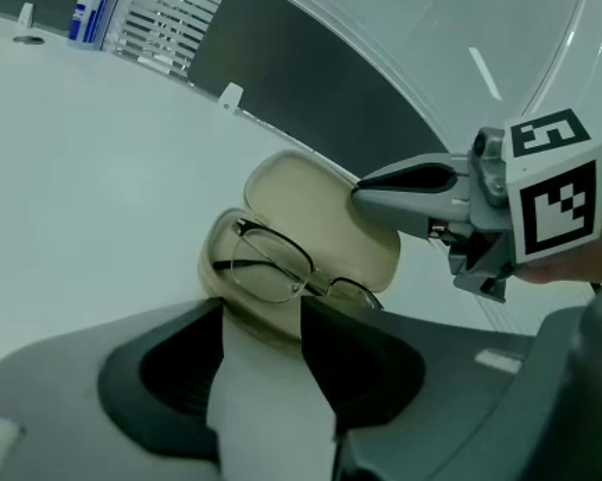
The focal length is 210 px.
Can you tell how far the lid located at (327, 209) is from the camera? 0.164 meters
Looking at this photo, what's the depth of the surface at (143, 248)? 0.110 meters
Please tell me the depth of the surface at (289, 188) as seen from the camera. 0.153 meters
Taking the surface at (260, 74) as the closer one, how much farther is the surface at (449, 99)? 0.144 meters
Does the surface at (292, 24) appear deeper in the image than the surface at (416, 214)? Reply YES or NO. YES
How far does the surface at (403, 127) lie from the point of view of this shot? 0.484 meters
